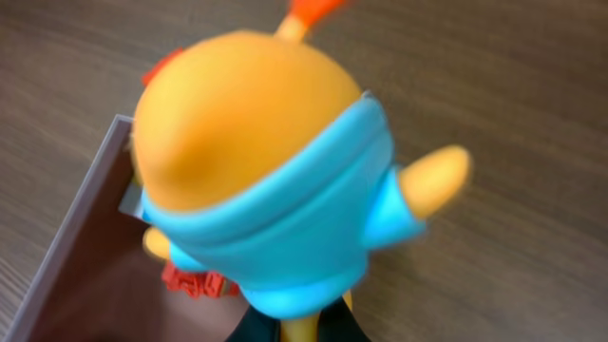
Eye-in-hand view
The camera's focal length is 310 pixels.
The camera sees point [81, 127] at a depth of 13.0 in.
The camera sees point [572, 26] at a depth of 12.0 in.
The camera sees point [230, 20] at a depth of 13.8 in.
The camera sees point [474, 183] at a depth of 10.8 in.
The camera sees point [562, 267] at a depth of 9.8 in.
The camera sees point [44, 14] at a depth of 15.1 in.
